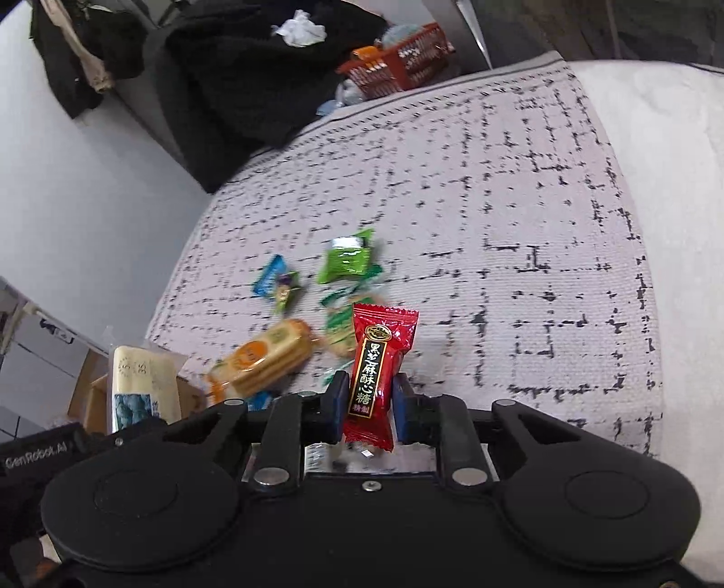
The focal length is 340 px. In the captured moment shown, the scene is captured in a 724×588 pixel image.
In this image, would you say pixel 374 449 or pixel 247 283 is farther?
pixel 247 283

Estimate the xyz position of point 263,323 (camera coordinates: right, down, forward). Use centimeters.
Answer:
(-10.9, 2.6, 32.9)

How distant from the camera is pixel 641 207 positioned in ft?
0.586

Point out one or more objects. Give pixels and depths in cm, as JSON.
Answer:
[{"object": "bright green packet", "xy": [346, 263], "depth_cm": 27.4}, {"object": "red candy", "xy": [377, 370], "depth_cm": 13.7}, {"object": "small blue-and-green candy", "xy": [282, 282], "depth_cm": 31.1}]

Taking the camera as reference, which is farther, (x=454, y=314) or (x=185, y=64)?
(x=185, y=64)

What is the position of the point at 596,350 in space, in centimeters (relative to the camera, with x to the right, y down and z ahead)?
(12.9, 3.0, 16.1)

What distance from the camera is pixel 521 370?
17.8 centimetres

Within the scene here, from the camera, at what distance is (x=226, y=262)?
429 mm

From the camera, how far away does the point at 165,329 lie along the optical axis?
17.51 inches

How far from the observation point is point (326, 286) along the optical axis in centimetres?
30.3

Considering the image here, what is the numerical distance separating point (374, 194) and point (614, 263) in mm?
236

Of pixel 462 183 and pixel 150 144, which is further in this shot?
pixel 150 144

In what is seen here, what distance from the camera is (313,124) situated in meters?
0.505

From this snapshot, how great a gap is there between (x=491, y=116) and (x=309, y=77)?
0.389m

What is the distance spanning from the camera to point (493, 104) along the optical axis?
30.9 cm

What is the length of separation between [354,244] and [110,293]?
1341 mm

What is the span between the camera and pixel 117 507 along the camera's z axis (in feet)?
0.121

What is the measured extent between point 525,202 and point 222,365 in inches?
10.71
